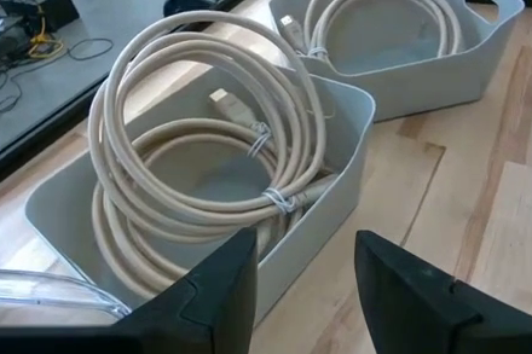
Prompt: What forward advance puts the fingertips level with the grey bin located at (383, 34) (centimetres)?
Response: ~35.7 cm

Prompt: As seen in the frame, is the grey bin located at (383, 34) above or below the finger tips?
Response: above

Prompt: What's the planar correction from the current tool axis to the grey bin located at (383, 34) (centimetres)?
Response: right 11.2 cm; up 5.7 cm

